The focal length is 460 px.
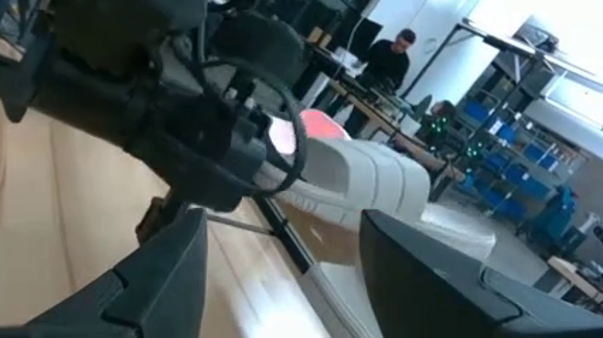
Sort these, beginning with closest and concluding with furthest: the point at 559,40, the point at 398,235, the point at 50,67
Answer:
the point at 398,235
the point at 50,67
the point at 559,40

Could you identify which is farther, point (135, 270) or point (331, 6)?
point (331, 6)

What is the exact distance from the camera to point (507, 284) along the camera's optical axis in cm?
7.4

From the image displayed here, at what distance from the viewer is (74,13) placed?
0.22 metres

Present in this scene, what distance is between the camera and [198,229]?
0.303 feet

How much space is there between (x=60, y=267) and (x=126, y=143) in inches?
7.57

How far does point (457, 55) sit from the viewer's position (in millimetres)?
4564

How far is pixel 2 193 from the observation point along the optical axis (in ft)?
1.38

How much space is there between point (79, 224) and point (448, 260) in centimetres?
45.4

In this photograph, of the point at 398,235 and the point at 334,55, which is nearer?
the point at 398,235

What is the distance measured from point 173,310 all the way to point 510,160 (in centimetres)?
603.8

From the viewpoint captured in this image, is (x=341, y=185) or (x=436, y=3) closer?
(x=341, y=185)

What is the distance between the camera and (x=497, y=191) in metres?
5.66

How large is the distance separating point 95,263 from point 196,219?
382 mm

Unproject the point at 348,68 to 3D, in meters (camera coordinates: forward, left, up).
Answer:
(4.290, -0.425, 0.929)

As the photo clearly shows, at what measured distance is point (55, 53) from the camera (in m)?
0.24

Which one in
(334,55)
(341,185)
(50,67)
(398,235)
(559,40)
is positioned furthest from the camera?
(559,40)

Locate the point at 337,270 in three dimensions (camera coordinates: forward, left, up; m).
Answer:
(0.312, -0.023, -0.067)

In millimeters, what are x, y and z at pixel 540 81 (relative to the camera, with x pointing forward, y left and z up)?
(5084, -2485, 929)

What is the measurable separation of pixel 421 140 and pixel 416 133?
6.5 cm

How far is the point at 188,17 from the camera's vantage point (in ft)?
0.71

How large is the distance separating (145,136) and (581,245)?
594.7 centimetres

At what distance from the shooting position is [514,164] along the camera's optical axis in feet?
18.39
